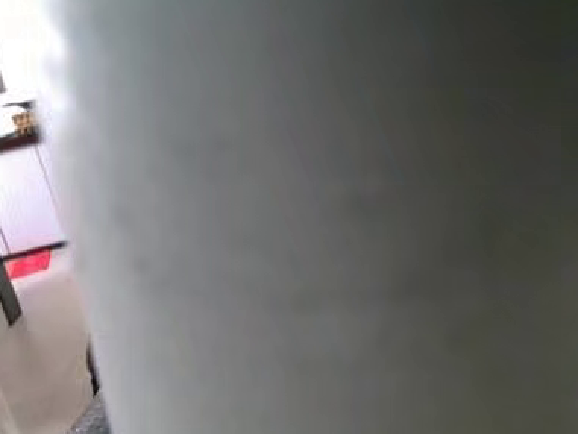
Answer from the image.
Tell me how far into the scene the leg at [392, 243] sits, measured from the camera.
4.8cm
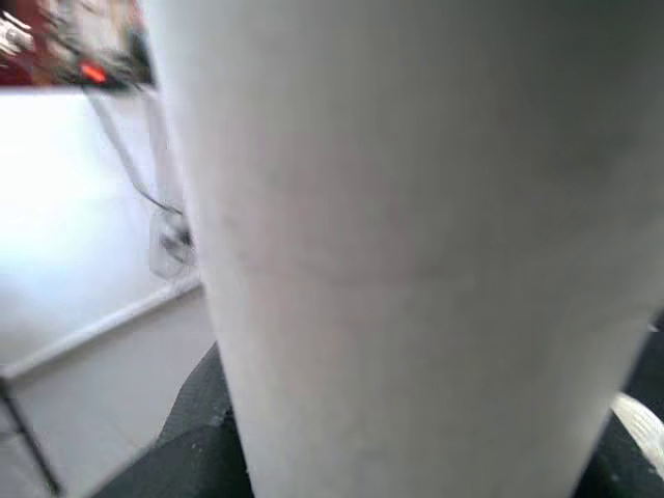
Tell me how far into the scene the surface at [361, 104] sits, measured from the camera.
4.4cm
